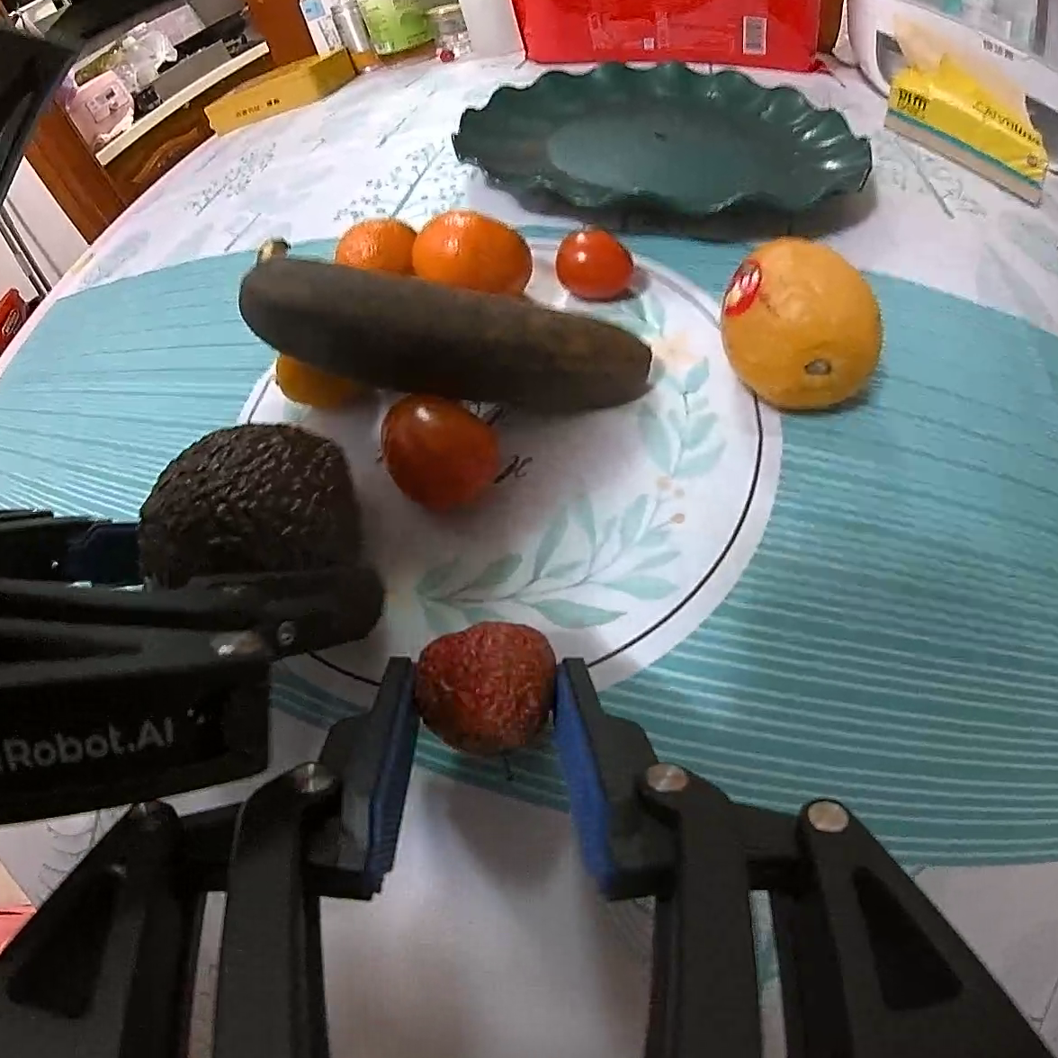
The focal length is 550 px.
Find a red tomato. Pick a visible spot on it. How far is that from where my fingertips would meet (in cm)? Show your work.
Where the fingertips would meet: at (490, 681), depth ≈ 12.9 cm
Red tomato: at (439, 450), depth ≈ 15.0 cm
Forward = object depth − fingertip depth = 15.0 − 12.9 = 2.1 cm
Right of the fingertips ≈ -1.4 cm
Down from the fingertips ≈ -5.8 cm
Distance = √(forward² + right² + down²) = √(2.1² + (-1.4)² + (-5.8)²) = 6.3 cm
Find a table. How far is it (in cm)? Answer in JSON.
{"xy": [933, 541], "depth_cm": 12.8}
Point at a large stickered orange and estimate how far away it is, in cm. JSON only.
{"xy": [799, 324], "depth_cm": 12.8}
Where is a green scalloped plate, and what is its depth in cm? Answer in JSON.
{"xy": [663, 140], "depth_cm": 25.1}
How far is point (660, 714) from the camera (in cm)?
12.8
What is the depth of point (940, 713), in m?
0.106
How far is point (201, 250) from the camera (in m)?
0.321
